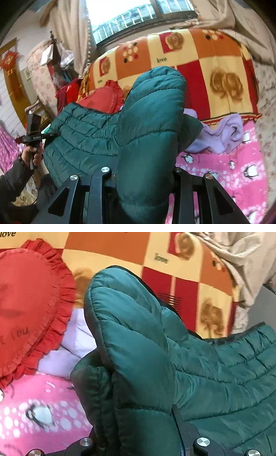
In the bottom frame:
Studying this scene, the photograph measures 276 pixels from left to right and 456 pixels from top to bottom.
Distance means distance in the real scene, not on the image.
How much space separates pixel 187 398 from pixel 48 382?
0.930 feet

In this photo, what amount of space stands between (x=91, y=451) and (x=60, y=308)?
16.40 inches

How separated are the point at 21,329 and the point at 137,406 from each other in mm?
334

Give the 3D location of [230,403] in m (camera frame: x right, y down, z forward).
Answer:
(0.129, 0.079, 0.204)

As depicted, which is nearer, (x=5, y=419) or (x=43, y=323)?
(x=5, y=419)

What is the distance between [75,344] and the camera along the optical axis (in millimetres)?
415

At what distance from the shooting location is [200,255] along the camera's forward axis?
64.7 cm

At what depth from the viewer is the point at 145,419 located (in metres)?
0.08

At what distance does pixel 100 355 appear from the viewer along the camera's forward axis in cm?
9.0

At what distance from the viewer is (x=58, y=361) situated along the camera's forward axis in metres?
0.37

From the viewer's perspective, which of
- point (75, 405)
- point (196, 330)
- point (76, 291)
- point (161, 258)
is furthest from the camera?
point (196, 330)

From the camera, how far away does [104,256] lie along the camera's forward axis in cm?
48.0

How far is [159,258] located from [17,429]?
2.066 ft

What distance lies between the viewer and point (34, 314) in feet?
1.09

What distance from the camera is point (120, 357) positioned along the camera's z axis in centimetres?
8.6

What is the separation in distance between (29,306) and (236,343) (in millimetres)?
443

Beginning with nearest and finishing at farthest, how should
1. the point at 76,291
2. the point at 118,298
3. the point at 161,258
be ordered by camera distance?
the point at 118,298 < the point at 76,291 < the point at 161,258

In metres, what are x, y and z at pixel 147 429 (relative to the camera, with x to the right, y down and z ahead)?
(0.004, 0.040, 0.074)

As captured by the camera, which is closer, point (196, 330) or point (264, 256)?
point (196, 330)

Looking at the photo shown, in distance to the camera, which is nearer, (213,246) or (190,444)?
(190,444)

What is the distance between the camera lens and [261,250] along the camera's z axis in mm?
792

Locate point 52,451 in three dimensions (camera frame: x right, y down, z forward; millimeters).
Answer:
(-135, 159, 204)

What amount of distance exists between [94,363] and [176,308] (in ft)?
1.94
